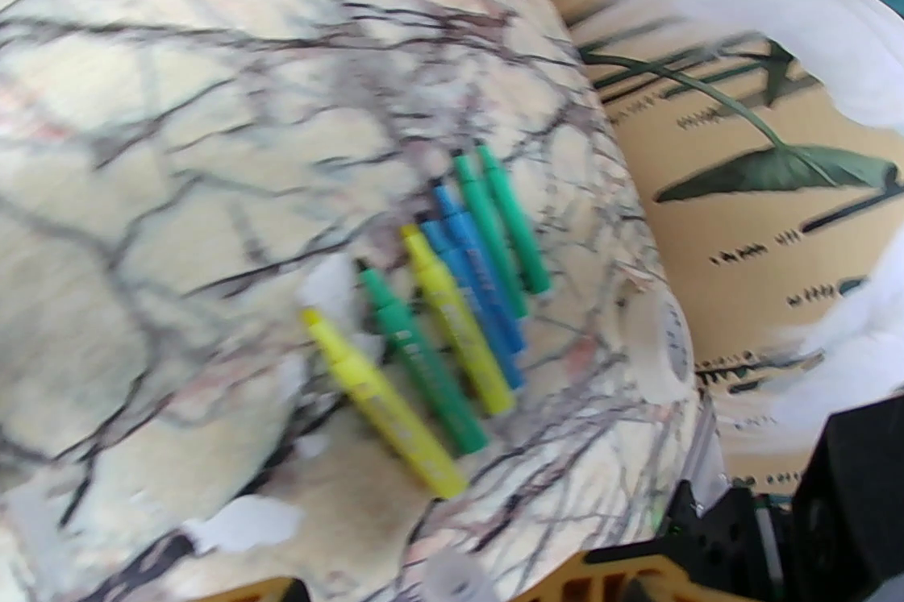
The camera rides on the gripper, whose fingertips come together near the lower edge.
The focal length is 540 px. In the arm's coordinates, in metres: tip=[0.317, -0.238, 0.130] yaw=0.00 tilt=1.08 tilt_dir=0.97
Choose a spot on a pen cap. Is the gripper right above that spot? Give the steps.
Pen cap: at (460, 595)
Where the gripper would land: (197, 542)
Gap right in the picture ≈ 0.017 m
Gap up in the picture ≈ -0.004 m
Picture right, in the arm's axes = (cos(yaw), sin(yaw)) = (cos(0.00), sin(0.00)) = (1.000, 0.000)
Picture up, in the arm's axes = (-sin(yaw), cos(yaw)) = (0.000, 1.000)
Move = gap right * picture right + gap up * picture up = 0.017 * (1.000, 0.000) + (-0.004) * (0.000, 1.000) = (0.017, -0.004) m
New position = tip + move = (0.317, -0.238) + (0.017, -0.004) = (0.334, -0.242) m
Length of the move = sqrt(0.017^2 + (-0.004)^2) = 0.017 m
Lined up (within 0.02 m)? 0.017 < 0.02, so yes
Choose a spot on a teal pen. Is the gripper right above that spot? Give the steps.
Teal pen: at (520, 234)
Where the gripper would land: (197, 542)
Gap right in the picture ≈ 0.195 m
Gap up in the picture ≈ 0.204 m
Picture right, in the arm's axes = (cos(yaw), sin(yaw)) = (cos(0.00), sin(0.00)) = (1.000, 0.000)
Picture up, in the arm's axes = (-sin(yaw), cos(yaw)) = (0.000, 1.000)
Move = gap right * picture right + gap up * picture up = 0.195 * (1.000, 0.000) + 0.204 * (0.000, 1.000) = (0.195, 0.204) m
New position = tip + move = (0.317, -0.238) + (0.195, 0.204) = (0.512, -0.034) m
Length of the move = sqrt(0.195^2 + 0.204^2) = 0.282 m
Lined up (within 0.02 m)? 0.282 >= 0.02, so no
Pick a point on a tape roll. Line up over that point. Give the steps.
Tape roll: at (660, 351)
Where the gripper would land: (197, 542)
Gap right in the picture ≈ 0.398 m
Gap up in the picture ≈ 0.163 m
Picture right, in the arm's axes = (cos(yaw), sin(yaw)) = (cos(0.00), sin(0.00)) = (1.000, 0.000)
Picture up, in the arm's axes = (-sin(yaw), cos(yaw)) = (0.000, 1.000)
Move = gap right * picture right + gap up * picture up = 0.398 * (1.000, 0.000) + 0.163 * (0.000, 1.000) = (0.398, 0.163) m
New position = tip + move = (0.317, -0.238) + (0.398, 0.163) = (0.715, -0.075) m
Length of the move = sqrt(0.398^2 + 0.163^2) = 0.430 m
Lined up already (within 0.02 m)? 0.430 >= 0.02, so no
